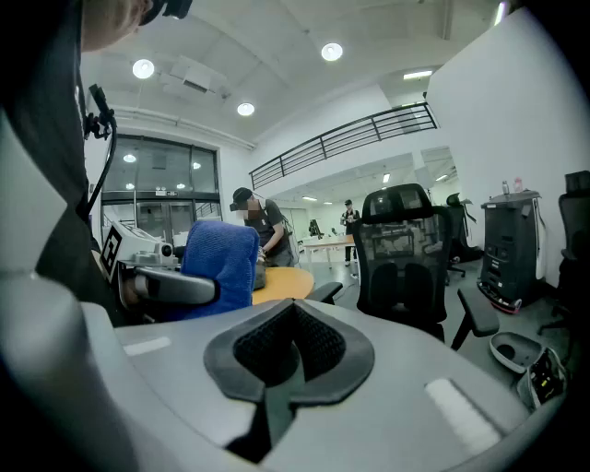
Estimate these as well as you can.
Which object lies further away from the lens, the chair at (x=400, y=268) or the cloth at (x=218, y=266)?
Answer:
The chair
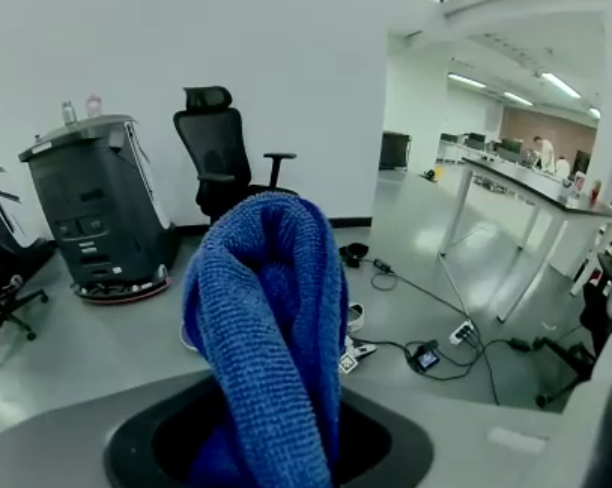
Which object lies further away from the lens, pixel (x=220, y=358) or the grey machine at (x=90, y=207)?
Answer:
The grey machine at (x=90, y=207)
